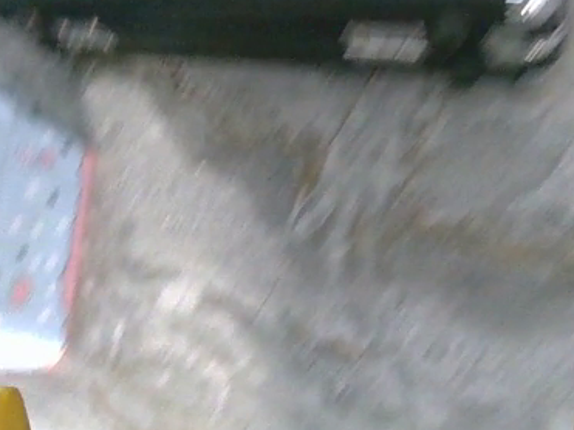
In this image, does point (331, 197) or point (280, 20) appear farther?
point (331, 197)

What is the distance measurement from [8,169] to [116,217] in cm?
6.0

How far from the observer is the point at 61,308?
30.4 centimetres

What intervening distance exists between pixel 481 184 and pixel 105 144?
205 mm

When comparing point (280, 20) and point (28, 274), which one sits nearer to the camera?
point (280, 20)

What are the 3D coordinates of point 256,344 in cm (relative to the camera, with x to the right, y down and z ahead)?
(-1.3, 5.6, 26.8)

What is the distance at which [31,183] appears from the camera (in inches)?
11.54

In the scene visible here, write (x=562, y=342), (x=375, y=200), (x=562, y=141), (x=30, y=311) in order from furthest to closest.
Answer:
(x=30, y=311), (x=375, y=200), (x=562, y=141), (x=562, y=342)

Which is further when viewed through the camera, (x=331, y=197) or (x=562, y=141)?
(x=331, y=197)

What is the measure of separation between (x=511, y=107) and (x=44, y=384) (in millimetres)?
259

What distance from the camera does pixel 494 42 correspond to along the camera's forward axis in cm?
21.8

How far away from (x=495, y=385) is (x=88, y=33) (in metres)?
0.256

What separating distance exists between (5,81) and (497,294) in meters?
0.331

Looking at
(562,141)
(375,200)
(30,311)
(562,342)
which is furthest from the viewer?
(30,311)

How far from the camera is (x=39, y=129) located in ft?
0.986

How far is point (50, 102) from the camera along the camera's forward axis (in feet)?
1.207

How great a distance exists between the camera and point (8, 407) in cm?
9.1

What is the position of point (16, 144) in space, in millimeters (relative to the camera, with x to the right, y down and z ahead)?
(-128, -33, 286)

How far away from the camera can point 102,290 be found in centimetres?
31.0

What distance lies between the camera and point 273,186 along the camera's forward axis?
0.945 ft

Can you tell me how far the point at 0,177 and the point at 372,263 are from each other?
171mm

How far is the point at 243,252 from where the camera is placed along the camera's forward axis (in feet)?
0.932

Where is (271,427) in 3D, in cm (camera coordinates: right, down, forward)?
(-0.6, 8.8, 25.4)
